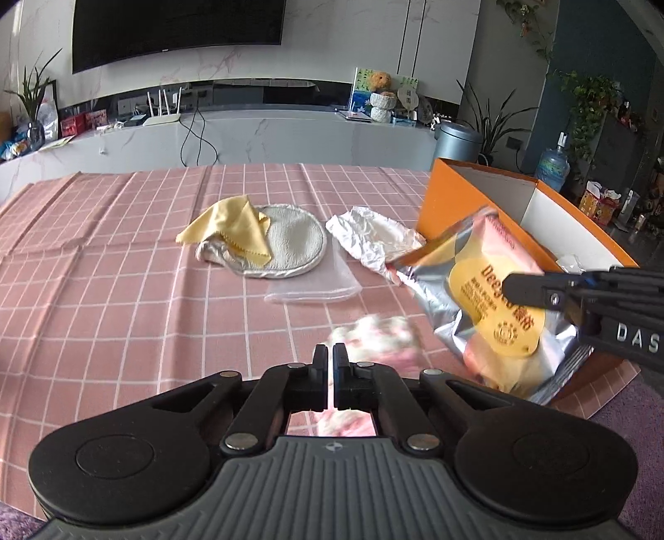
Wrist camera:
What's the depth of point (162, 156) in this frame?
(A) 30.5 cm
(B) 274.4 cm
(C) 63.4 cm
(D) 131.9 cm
(D)
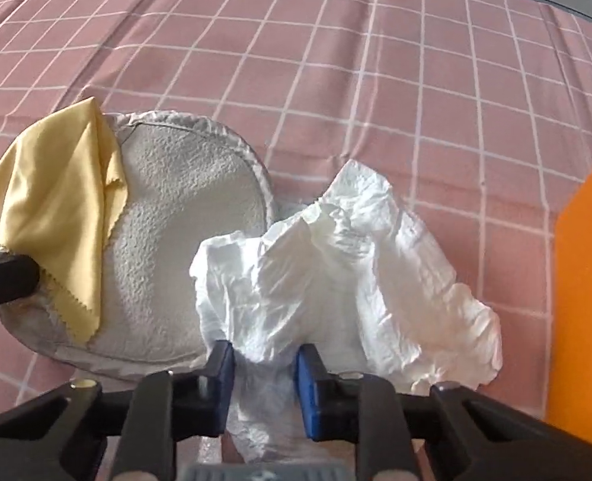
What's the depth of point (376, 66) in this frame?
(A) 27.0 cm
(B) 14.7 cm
(A)
